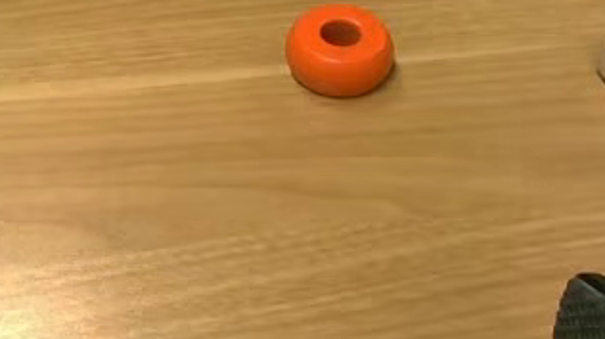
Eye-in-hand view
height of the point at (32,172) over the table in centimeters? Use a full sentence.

The point at (32,172) is 0.0 cm above the table.

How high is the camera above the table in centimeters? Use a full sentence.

The lens's height over the table is 21.4 cm.

